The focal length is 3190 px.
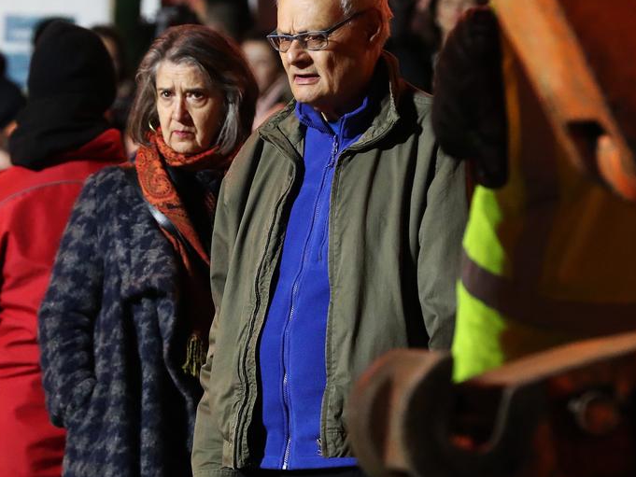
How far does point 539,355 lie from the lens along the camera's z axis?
3.85m

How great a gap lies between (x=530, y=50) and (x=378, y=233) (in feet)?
10.1

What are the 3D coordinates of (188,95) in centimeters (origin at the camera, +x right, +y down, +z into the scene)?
(-35, -38, 860)

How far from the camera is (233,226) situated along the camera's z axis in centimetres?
713

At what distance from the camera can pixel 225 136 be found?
856 centimetres

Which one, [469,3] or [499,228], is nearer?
[499,228]

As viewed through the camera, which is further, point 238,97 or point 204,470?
point 238,97

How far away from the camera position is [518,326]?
4.52m

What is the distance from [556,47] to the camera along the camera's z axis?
3382 mm

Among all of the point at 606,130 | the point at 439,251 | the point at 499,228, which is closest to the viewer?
the point at 606,130

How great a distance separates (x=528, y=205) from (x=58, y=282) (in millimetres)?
3821

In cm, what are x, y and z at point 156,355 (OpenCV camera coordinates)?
(-41, 29, 801)

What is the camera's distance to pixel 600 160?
11.5 feet

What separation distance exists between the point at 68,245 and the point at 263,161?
1.31 metres

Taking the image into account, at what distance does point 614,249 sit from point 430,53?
380 inches

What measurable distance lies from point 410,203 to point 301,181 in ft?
1.32

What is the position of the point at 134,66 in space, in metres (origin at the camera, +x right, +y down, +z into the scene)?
(-0.95, -0.89, 16.57)

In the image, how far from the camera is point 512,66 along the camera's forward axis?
437 cm

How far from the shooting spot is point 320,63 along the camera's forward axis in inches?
271

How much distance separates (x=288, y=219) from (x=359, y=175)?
9.2 inches

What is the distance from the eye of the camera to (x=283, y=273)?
22.1ft

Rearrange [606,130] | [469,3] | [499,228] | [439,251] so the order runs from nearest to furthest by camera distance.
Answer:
[606,130], [499,228], [439,251], [469,3]

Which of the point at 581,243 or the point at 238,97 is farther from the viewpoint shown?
the point at 238,97
